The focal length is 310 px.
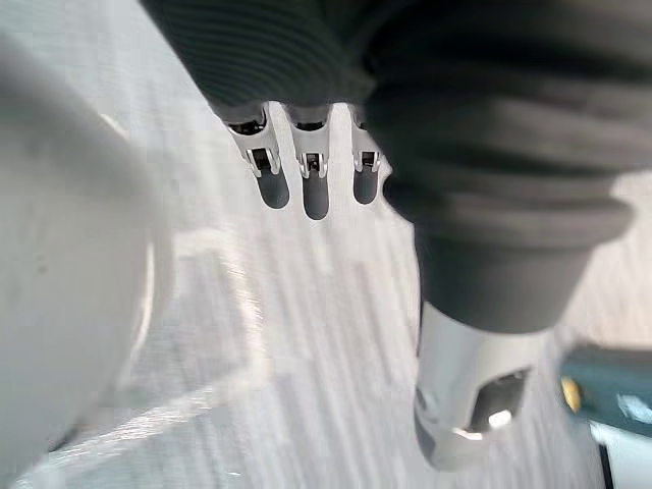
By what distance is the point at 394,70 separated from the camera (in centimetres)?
4.9

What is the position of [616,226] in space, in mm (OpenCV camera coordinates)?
(50, -4, 54)

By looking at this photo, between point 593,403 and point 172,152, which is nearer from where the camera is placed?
point 172,152

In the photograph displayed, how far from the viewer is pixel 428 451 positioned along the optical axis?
0.105 metres

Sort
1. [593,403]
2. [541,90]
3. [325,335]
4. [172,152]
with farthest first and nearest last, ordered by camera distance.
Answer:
1. [593,403]
2. [325,335]
3. [172,152]
4. [541,90]

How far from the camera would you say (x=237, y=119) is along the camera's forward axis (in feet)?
0.324

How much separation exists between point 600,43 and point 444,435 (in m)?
0.101

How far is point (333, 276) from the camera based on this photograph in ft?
2.280

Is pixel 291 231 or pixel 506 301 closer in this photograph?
pixel 506 301

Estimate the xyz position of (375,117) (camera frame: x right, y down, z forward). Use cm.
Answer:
(0.8, -2.6, 5.8)

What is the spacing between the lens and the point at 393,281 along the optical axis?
79.5cm

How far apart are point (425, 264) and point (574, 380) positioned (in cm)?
160.3

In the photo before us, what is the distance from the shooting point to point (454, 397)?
0.068m

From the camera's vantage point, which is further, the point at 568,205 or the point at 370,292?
the point at 370,292

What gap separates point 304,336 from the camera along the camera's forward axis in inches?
25.11

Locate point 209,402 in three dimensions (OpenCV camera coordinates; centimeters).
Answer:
(-21.2, 25.5, 51.9)

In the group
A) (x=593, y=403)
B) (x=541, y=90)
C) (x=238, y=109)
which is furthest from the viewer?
(x=593, y=403)

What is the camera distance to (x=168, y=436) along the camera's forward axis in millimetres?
481

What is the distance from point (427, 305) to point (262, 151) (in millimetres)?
102

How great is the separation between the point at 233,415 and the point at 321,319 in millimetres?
241

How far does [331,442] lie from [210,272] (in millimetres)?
443

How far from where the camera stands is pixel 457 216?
0.050 metres

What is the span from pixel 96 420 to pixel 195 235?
296 mm
